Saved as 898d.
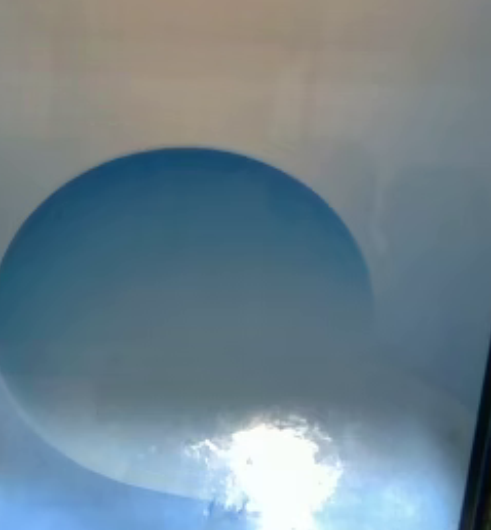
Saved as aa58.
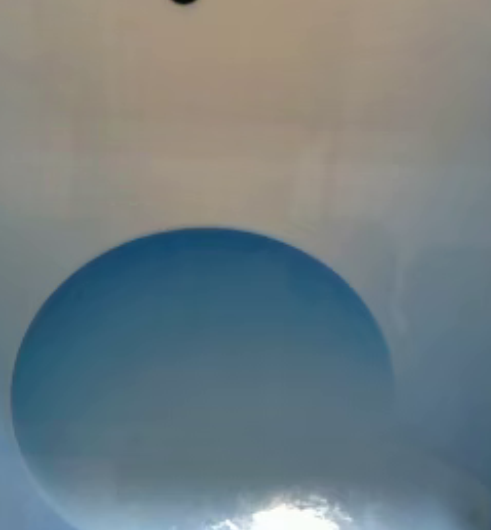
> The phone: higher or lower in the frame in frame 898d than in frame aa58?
Higher
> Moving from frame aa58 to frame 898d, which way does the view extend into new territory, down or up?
Down
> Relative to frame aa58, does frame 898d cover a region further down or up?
Down
